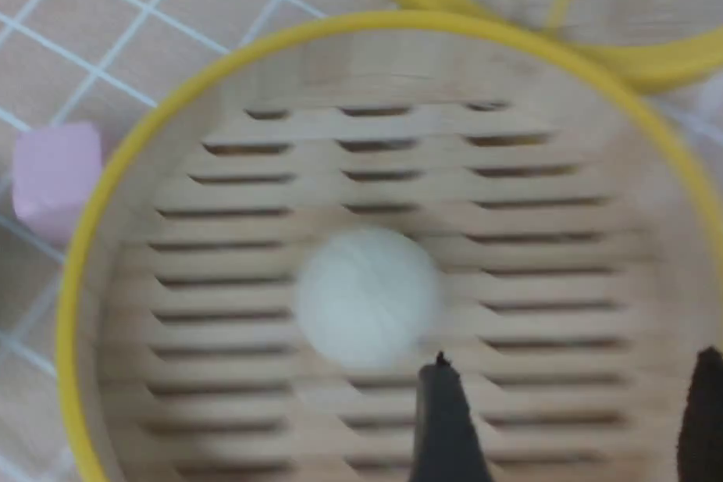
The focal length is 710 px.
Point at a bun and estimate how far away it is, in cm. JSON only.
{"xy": [367, 297], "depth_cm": 22.7}
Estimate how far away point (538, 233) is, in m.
0.269
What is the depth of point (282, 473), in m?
0.249
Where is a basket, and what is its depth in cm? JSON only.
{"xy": [87, 265], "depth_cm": 23.5}
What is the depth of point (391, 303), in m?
0.228
